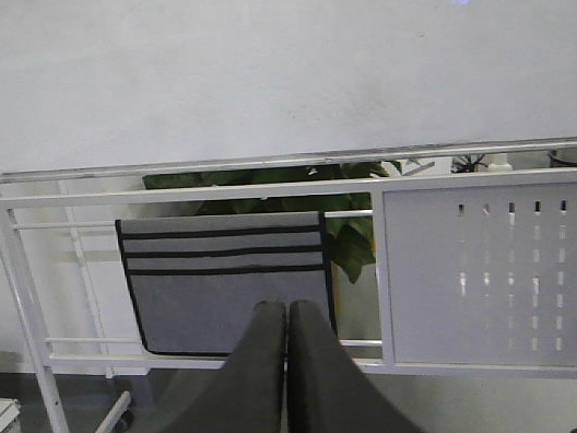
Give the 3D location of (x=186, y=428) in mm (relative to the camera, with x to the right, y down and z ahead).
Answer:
(-13, 27, 71)

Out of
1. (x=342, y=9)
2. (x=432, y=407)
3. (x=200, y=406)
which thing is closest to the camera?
(x=200, y=406)

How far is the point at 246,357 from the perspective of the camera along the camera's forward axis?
0.299 feet

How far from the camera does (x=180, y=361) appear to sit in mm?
1099

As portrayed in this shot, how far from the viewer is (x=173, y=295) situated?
3.421 ft

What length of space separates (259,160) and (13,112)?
0.46 m

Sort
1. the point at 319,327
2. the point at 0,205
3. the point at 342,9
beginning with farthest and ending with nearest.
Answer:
the point at 0,205 > the point at 342,9 > the point at 319,327

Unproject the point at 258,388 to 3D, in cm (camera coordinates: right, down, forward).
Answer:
(-0.5, 2.6, 8.1)

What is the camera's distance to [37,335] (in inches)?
45.32

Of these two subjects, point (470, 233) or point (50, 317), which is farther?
point (50, 317)

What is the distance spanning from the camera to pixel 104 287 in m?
1.49

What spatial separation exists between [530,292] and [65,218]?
3.445ft

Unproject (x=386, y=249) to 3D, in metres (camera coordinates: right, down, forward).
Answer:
(0.169, 0.059, 0.941)

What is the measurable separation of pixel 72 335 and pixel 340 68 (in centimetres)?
116.9

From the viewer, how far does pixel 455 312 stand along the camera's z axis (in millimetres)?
962

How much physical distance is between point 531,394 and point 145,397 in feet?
3.59

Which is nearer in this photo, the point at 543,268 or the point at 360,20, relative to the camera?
the point at 360,20

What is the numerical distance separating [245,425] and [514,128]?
2.823 feet

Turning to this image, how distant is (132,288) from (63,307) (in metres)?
0.62

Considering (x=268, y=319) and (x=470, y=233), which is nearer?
(x=268, y=319)

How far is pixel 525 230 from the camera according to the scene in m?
0.89

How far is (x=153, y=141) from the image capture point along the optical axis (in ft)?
3.12

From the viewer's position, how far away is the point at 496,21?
2.602 feet
